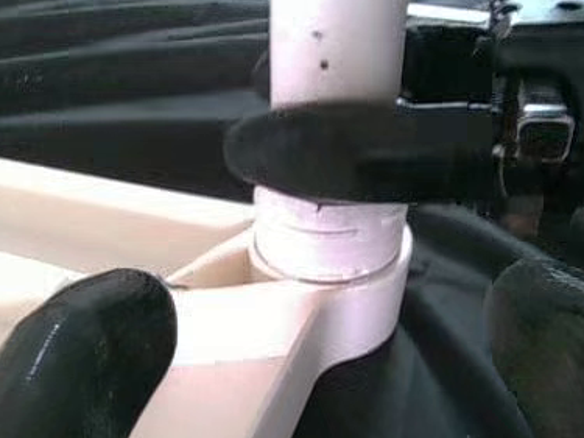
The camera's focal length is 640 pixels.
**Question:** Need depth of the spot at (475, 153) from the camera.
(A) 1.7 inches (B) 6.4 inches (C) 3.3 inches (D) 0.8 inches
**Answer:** (B)

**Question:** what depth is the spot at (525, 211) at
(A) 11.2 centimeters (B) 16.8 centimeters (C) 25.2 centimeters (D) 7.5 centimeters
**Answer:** (B)

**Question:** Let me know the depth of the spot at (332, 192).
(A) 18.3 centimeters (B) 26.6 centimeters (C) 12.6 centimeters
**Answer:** (A)

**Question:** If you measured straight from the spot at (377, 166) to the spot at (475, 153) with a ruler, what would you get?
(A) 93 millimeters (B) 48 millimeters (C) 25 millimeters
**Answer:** (C)

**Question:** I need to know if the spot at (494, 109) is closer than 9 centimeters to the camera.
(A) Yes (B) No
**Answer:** (B)

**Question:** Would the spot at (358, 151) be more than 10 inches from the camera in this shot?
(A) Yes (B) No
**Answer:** (B)

